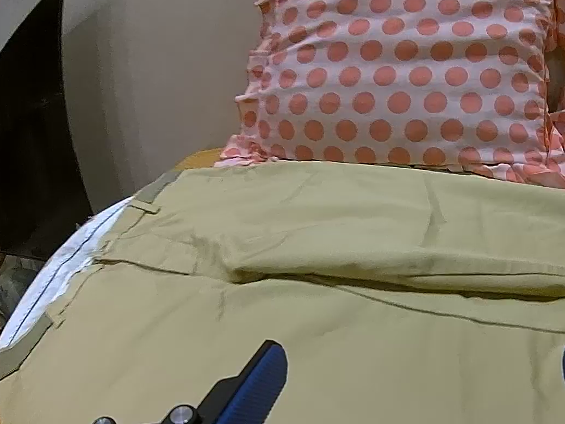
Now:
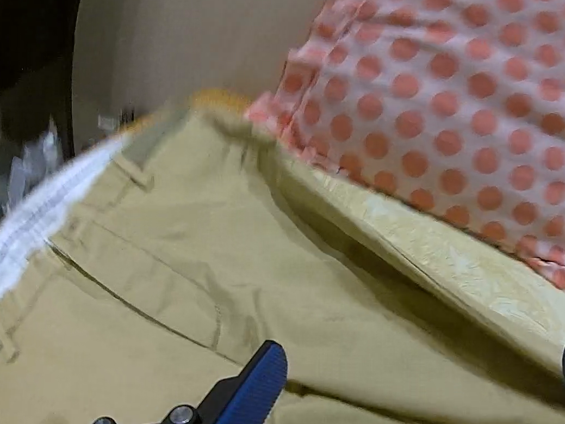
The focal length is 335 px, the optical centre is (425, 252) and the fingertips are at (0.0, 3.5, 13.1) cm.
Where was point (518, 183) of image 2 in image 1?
[433, 108]
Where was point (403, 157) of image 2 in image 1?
[336, 129]
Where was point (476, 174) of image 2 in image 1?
[395, 117]
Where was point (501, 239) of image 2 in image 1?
[444, 161]
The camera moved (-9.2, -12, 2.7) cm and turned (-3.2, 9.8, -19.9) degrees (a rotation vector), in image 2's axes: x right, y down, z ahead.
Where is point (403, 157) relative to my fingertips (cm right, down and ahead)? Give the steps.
Same point in image 1: (336, 129)
Lens distortion: too large to triangulate
Depth ≈ 34.1 cm
Right of the camera ≈ -2.3 cm
Down from the camera ≈ -10.0 cm
Offset = (right, down, depth) − fingertips = (-2.3, -10.0, 34.1) − (0.0, 3.5, 13.1) = (-2.3, -13.5, 21.0) cm
Would closing now pinch that exact spot? no
